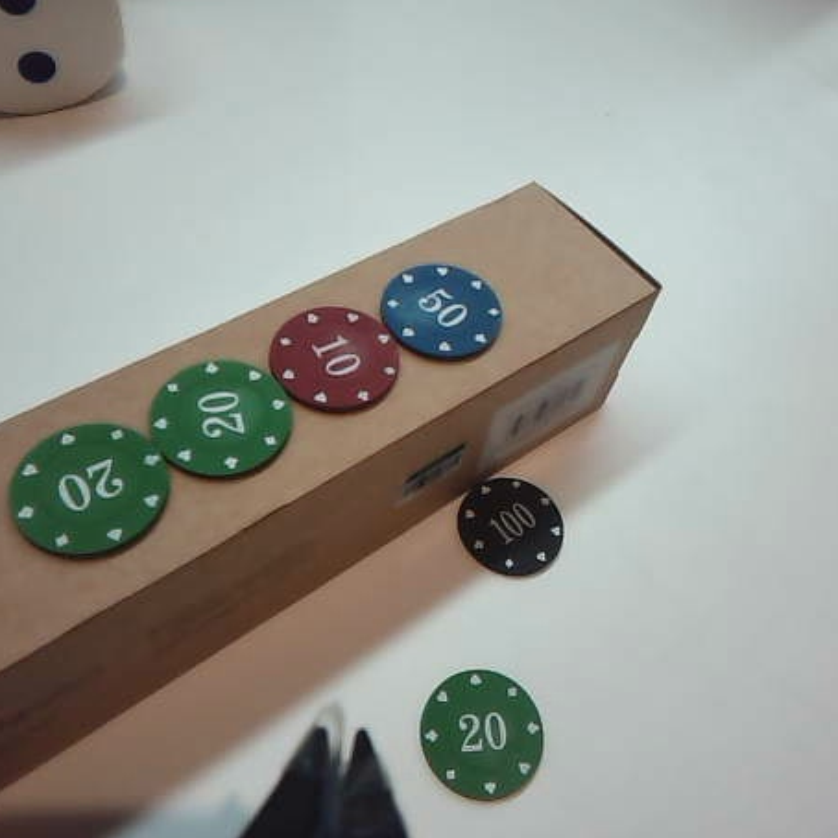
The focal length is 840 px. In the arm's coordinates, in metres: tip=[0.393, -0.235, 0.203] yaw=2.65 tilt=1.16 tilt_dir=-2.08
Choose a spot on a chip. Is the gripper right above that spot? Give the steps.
Chip: at (512, 526)
Going straight down, the gripper lands: below the image
Error right in the image ≈ 0.052 m
Error up in the image ≈ 0.130 m
Image right, in the arm's axes = (cos(yaw), sin(yaw)) = (cos(2.65), sin(2.65)) = (-0.882, 0.472)
Image up, in the arm's axes = (-sin(yaw), cos(yaw)) = (-0.472, -0.882)
Move = error right · image right + error up · image up = 0.052 · (-0.882, 0.472) + 0.130 · (-0.472, -0.882) = (-0.107, -0.090) m
Target = tip + move = (0.393, -0.235) + (-0.107, -0.090) = (0.286, -0.325) m
Distance to move = √((-0.107)² + (-0.090)²) = 0.140 m
Lined up (within 0.02 m)? 0.140 ≥ 0.02, so no
